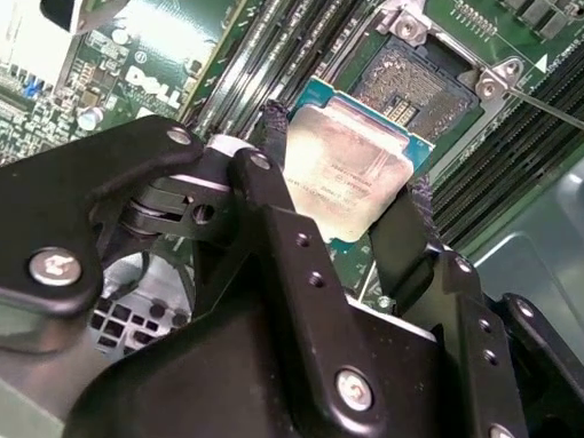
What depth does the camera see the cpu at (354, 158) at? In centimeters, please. Maybe 14.0 centimeters.
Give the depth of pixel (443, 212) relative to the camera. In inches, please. Depth: 9.4 inches.
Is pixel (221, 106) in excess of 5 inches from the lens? Yes
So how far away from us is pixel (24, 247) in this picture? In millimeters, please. Looks like 62 millimeters.
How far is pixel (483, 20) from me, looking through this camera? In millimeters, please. Depth: 182 millimeters.
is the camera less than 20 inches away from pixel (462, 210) Yes
